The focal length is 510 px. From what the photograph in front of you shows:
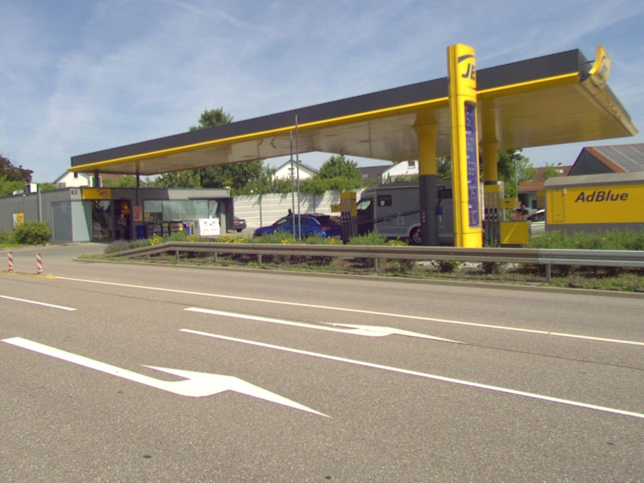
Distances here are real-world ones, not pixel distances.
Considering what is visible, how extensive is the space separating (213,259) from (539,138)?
61.2 feet

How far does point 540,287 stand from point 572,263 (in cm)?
76

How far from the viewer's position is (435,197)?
21.7 meters

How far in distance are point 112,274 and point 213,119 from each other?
47251 millimetres

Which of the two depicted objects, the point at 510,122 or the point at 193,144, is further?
the point at 193,144

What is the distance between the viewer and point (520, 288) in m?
11.4

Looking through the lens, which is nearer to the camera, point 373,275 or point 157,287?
point 157,287

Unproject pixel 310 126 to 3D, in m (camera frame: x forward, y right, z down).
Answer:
(20.30, -0.50, -4.45)

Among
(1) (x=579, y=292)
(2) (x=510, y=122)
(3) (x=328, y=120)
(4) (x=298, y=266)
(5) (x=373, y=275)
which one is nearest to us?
(1) (x=579, y=292)

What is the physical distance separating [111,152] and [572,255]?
24718 millimetres

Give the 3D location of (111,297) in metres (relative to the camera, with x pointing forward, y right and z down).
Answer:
(10.55, -4.51, 1.19)

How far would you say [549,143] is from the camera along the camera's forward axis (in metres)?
30.2

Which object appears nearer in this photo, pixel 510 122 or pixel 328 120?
pixel 328 120

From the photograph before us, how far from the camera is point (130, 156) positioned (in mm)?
27295

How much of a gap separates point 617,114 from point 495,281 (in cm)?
1410

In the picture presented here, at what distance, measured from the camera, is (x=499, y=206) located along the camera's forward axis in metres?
20.3

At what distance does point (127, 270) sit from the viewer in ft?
57.4

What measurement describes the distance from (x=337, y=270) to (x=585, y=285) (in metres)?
5.78

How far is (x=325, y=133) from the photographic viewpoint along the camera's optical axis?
71.6ft

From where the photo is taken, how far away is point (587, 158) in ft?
221

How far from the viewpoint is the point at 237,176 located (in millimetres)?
58587

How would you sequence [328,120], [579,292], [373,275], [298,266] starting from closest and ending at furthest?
[579,292]
[373,275]
[298,266]
[328,120]

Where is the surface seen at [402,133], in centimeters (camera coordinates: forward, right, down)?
(2331, 353, -467)
